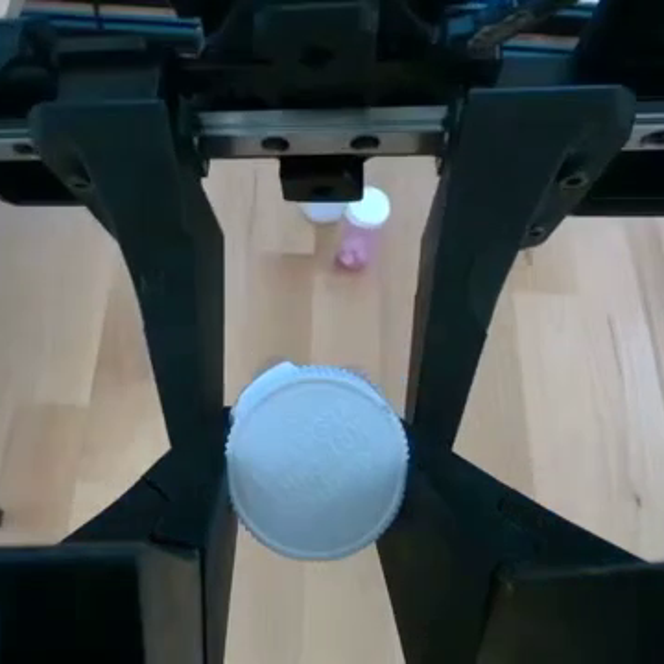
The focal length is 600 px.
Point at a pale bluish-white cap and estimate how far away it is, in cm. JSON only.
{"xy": [316, 450], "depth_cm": 8.6}
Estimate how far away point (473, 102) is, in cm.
10.3
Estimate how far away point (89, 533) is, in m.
0.063
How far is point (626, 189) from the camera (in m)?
0.142
